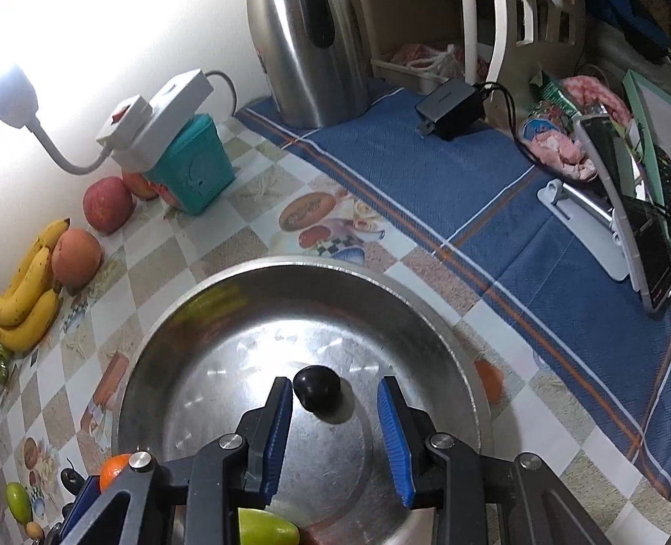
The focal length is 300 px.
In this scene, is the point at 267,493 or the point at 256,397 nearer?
the point at 267,493

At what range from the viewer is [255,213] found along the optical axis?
0.27 m

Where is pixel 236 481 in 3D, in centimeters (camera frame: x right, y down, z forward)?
(-2.5, 5.2, 6.0)

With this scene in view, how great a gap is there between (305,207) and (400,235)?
0.09 meters

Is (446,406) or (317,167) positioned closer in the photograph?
(446,406)

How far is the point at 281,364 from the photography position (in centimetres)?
18.8

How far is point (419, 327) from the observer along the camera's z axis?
0.16m

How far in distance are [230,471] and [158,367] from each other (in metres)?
0.15

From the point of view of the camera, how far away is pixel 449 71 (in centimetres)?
38.2

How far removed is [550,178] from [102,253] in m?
0.52

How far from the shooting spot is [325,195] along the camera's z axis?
265 mm

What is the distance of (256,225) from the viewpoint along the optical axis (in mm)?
261

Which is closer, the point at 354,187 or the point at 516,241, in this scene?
the point at 516,241

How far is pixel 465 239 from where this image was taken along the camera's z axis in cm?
21.5

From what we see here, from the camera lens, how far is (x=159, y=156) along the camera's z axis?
216 mm

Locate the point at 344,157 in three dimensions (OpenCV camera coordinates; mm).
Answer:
(10, -118, 294)

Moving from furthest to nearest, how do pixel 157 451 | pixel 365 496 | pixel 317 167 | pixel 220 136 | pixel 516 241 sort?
pixel 220 136, pixel 317 167, pixel 516 241, pixel 157 451, pixel 365 496

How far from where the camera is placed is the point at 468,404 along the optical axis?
0.13m

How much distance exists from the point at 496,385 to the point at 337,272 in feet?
0.39

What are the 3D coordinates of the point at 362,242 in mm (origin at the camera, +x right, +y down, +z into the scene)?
(21, -23, 229)

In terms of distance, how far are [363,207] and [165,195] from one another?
203 millimetres

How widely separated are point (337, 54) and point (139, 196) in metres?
0.30

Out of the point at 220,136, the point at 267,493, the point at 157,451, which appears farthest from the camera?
the point at 220,136
